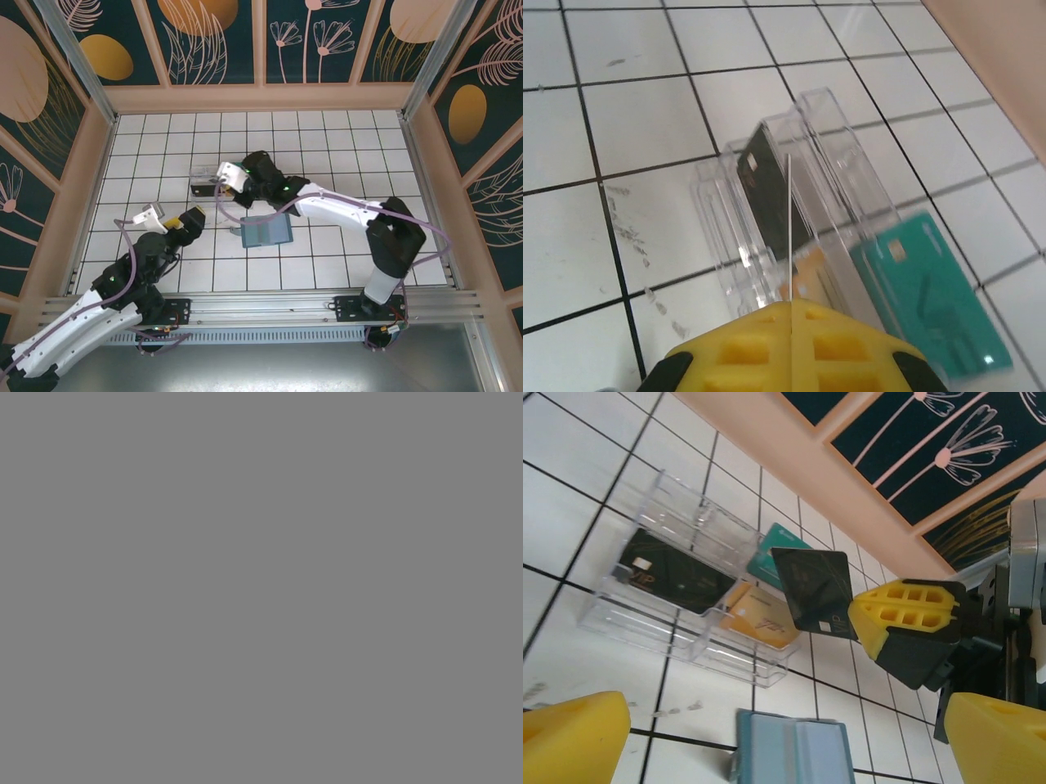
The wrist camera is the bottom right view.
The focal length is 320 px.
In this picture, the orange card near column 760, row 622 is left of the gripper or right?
left
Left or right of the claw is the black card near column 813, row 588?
right
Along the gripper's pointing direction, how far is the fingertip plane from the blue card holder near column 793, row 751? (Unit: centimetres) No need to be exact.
15 centimetres
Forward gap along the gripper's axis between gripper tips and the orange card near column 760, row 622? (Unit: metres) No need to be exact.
0.21 metres
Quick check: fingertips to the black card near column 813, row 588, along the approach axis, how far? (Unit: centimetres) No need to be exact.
13 centimetres
